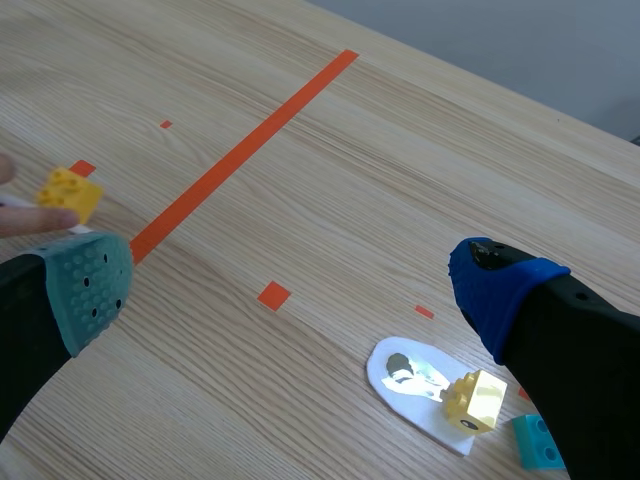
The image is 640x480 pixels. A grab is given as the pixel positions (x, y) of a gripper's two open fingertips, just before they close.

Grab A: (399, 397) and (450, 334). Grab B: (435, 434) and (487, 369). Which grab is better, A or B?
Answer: B

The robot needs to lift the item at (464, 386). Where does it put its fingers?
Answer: [[439, 453], [472, 353]]

